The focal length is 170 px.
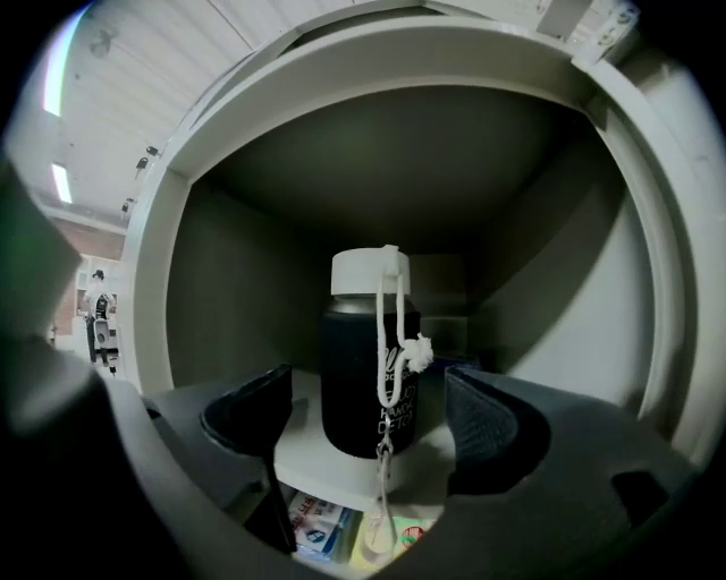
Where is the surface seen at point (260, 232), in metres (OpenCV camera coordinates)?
(-0.125, -0.064, 0.181)

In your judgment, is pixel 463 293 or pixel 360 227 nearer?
pixel 360 227

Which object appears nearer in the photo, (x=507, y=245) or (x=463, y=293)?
(x=507, y=245)

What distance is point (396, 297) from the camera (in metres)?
0.11

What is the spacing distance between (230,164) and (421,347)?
6.80 inches

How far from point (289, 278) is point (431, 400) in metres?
0.25

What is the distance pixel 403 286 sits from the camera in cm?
11.1

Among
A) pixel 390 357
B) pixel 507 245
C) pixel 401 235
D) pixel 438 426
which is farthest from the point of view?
pixel 401 235

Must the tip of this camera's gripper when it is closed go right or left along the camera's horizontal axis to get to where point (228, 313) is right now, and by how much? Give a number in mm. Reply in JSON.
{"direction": "left", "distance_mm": 127}

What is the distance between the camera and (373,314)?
10.4 centimetres

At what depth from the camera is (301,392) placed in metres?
0.19

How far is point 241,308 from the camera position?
0.16m

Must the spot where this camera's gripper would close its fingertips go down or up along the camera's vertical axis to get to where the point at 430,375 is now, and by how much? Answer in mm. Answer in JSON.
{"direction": "down", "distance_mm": 91}

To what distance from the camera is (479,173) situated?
0.12 metres

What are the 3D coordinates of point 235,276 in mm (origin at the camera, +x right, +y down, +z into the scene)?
(-132, -9, 150)

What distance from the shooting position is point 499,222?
0.19 m

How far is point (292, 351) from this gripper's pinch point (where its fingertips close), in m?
0.17

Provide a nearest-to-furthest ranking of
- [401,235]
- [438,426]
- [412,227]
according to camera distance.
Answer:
[438,426] < [412,227] < [401,235]

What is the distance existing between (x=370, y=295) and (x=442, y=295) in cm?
32.0

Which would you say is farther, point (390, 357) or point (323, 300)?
point (323, 300)

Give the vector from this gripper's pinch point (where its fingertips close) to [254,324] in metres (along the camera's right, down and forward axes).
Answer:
(-0.120, -0.009, 0.068)

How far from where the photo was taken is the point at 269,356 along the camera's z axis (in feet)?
0.63

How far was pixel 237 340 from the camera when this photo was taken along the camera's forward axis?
0.490 feet

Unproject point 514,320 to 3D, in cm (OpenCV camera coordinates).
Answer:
(18.6, 4.2, 17.1)

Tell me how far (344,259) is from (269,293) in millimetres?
135

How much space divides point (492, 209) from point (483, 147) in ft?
0.38

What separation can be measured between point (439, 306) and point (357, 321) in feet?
1.07
